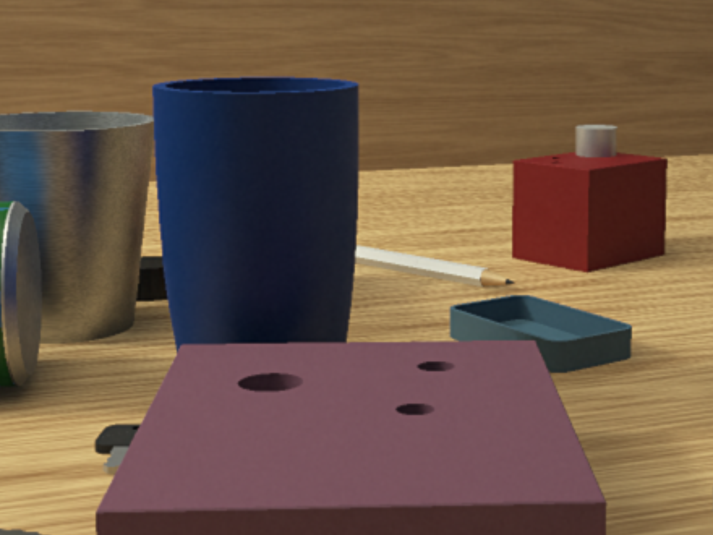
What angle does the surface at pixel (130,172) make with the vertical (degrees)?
8

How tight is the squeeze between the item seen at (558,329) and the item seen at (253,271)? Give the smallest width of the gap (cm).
7.6

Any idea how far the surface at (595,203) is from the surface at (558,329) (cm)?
14.7

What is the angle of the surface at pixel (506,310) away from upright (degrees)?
0

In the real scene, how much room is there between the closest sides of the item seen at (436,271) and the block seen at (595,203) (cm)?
6.1

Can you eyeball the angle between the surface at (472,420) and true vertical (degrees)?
90

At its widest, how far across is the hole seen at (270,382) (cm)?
2.1

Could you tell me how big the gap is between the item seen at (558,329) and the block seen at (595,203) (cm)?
12.0

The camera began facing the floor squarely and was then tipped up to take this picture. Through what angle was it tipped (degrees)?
78

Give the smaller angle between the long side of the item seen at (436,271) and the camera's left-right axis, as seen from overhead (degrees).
45

